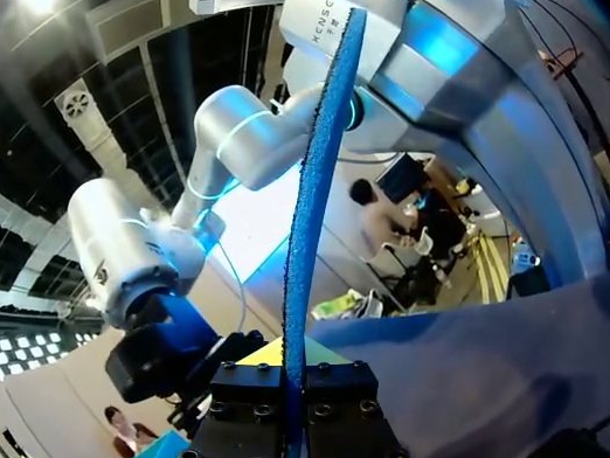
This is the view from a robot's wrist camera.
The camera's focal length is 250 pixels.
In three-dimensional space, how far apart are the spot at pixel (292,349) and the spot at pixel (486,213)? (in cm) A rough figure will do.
204 cm
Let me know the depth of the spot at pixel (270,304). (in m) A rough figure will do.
2.18 m
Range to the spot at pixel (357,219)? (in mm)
2110 mm
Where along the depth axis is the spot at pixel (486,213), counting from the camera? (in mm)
1535 mm
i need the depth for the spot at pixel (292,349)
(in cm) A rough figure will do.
8 cm
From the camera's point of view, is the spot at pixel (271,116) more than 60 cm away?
no
